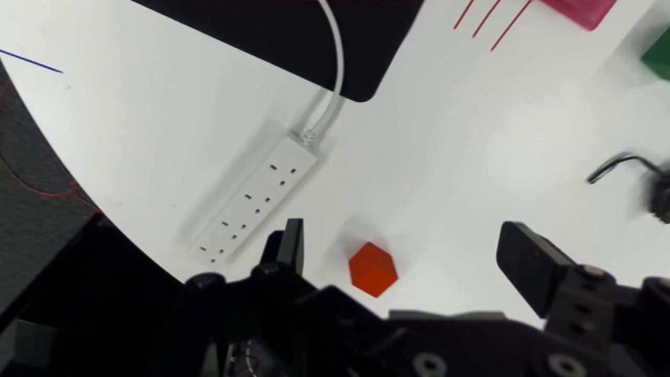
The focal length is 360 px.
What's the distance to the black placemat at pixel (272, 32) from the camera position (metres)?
~0.387 metres
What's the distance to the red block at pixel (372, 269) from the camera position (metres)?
~0.501 metres
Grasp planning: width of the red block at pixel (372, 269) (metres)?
~0.069 metres
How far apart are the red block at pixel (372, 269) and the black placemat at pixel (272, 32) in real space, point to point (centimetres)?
~32.9 centimetres
